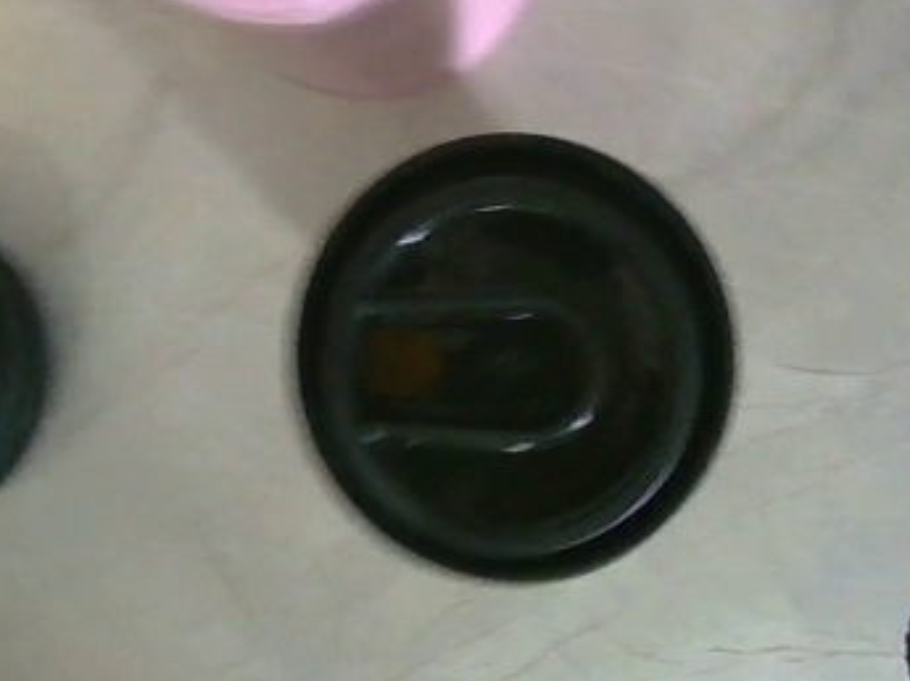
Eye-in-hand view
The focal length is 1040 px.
gripper-frame vertical shift to the pink cup	Up: 0.018 m
the black lid at x=518, y=349 lateral side	Right
left/right shift for the pink cup	Left: 0.008 m
